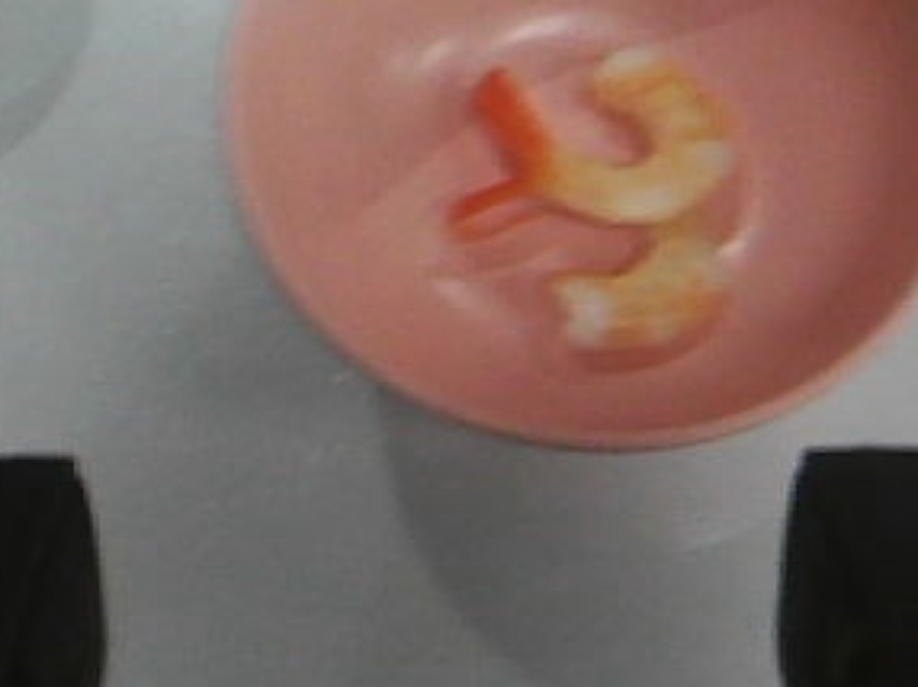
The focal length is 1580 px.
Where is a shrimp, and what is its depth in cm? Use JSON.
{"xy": [666, 293], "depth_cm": 31.3}
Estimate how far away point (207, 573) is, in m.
0.317
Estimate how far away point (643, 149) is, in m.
0.328
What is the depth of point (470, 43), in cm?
34.0
